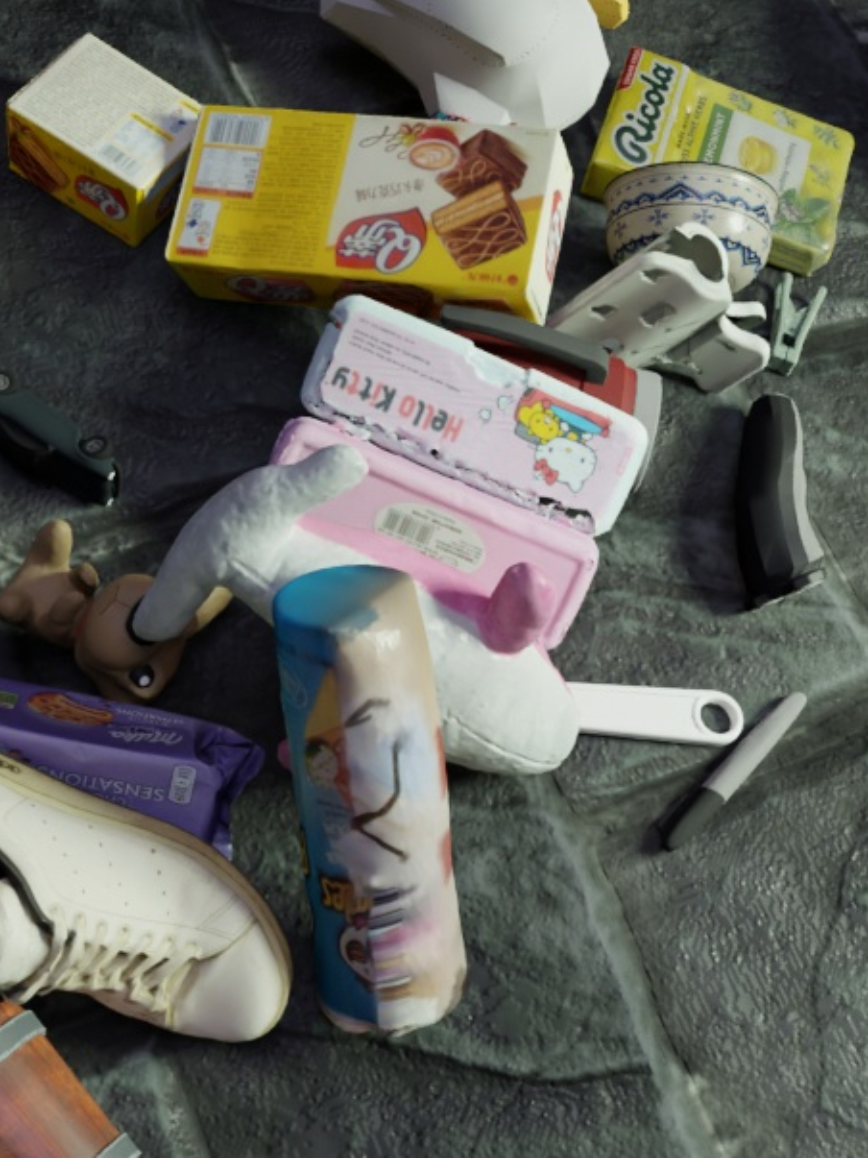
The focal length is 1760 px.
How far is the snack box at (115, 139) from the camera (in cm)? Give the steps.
Edges: (8, 100), (170, 202)
Physical size parallel to the image plane ≈ 12.3 cm
Apparent size = √((170 − 8)² + (202 − 100)²) = 191 px
Depth = focal length × physical size / apparent size = 1760 × 12.3 / 191 = 113.3 cm
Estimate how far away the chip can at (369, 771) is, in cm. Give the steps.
Edges: (345, 564), (393, 1036)
Physical size parallel to the image plane ≈ 23.0 cm
Apparent size = √((393 − 345)² + (1036 − 564)²) = 474 px
Depth = focal length × physical size / apparent size = 1760 × 23.0 / 474 = 85.4 cm
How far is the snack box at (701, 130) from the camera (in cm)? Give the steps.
Edges: (603, 117), (842, 205)
Physical size parallel to the image plane ≈ 17.9 cm
Apparent size = √((842 − 603)² + (205 − 117)²) = 255 px
Depth = focal length × physical size / apparent size = 1760 × 17.9 / 255 = 123.5 cm
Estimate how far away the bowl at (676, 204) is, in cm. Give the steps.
Edges: (606, 226), (774, 226)
Physical size parallel to the image plane ≈ 11.0 cm
Apparent size = 774 − 606 = 168 px
Depth = focal length × physical size / apparent size = 1760 × 11.0 / 168 = 115.2 cm
